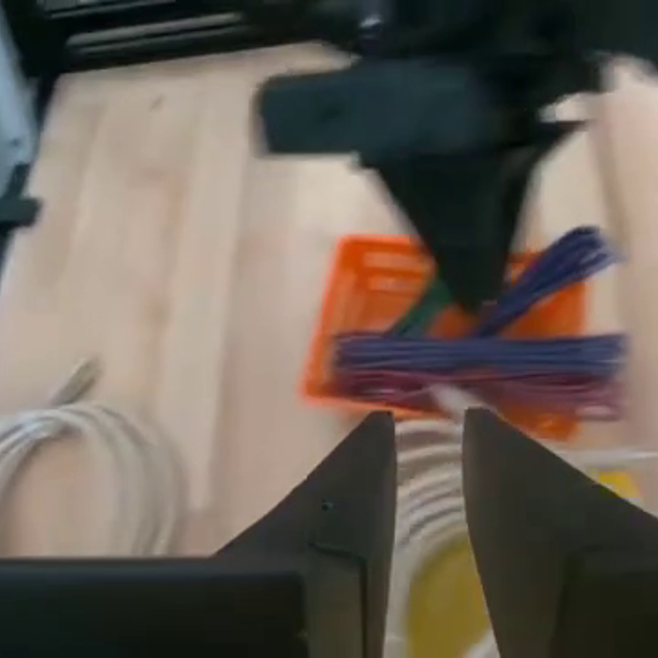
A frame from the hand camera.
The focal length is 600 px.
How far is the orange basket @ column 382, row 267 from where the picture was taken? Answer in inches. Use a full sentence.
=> The depth of the orange basket is 15.3 in.
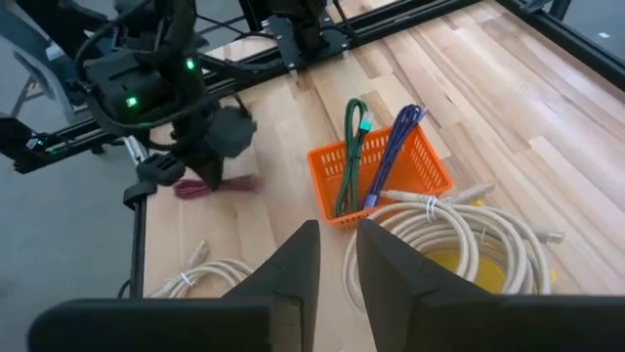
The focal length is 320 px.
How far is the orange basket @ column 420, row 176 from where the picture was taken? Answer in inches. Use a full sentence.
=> The depth of the orange basket is 16.8 in.
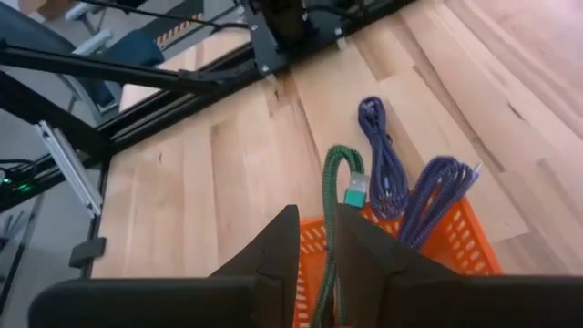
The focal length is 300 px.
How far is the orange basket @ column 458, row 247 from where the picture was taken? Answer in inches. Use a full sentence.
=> The depth of the orange basket is 8.6 in.
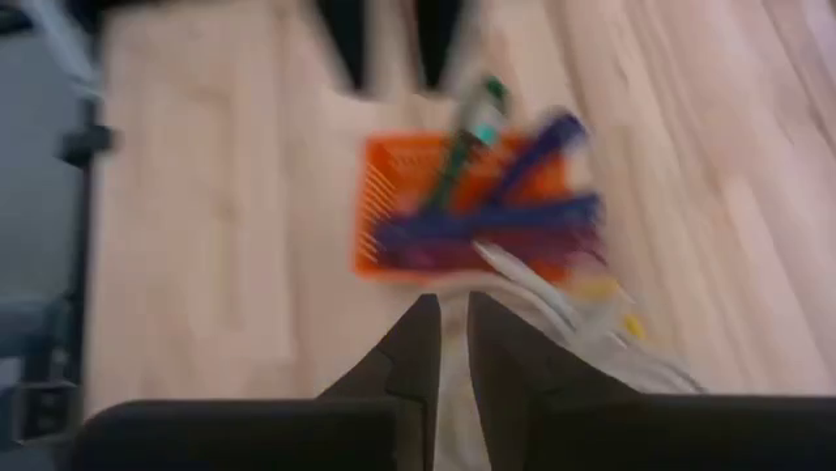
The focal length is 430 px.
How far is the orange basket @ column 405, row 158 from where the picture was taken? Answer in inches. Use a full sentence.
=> The depth of the orange basket is 13.9 in.
